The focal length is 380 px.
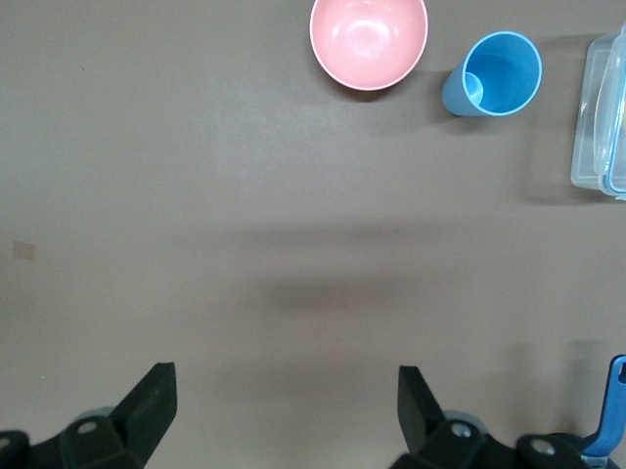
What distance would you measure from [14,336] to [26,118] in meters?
0.311

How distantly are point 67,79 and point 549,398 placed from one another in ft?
2.678

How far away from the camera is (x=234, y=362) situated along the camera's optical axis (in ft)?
1.821

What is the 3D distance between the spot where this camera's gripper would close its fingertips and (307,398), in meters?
0.443

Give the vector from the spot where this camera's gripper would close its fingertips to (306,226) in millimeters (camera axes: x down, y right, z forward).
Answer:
(-73, -1, 356)

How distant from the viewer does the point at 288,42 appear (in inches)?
18.85

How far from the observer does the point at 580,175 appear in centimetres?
49.9

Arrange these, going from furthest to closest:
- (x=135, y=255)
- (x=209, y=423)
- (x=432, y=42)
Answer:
(x=209, y=423) > (x=135, y=255) > (x=432, y=42)

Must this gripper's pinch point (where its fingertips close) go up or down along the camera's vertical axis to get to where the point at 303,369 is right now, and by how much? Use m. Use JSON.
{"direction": "down", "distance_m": 0.138}

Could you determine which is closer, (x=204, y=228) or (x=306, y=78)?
(x=306, y=78)

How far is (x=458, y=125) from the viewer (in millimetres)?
499

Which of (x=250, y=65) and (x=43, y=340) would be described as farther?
(x=43, y=340)

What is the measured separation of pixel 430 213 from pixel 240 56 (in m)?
0.325

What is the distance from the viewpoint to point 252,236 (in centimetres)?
52.2

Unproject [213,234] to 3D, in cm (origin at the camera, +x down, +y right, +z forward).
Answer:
(-0.3, -14.0, 52.1)

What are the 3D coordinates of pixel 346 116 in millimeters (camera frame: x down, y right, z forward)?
(-156, 41, 495)

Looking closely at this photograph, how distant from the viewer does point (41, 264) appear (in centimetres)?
52.6

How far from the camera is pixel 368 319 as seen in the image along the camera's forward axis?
1.787 ft

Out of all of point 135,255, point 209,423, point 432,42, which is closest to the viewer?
point 432,42

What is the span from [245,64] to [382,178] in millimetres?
231

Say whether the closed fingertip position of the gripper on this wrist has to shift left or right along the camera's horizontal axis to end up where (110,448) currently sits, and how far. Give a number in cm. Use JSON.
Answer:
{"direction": "left", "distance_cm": 4.2}

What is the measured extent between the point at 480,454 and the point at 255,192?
44.8 cm

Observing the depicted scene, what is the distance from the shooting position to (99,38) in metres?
0.475

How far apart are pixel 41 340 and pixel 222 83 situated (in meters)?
0.452

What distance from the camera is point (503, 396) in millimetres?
569

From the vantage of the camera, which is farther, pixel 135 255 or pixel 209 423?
pixel 209 423

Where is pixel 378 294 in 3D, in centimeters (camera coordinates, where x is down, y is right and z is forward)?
(8.3, 8.9, 53.8)
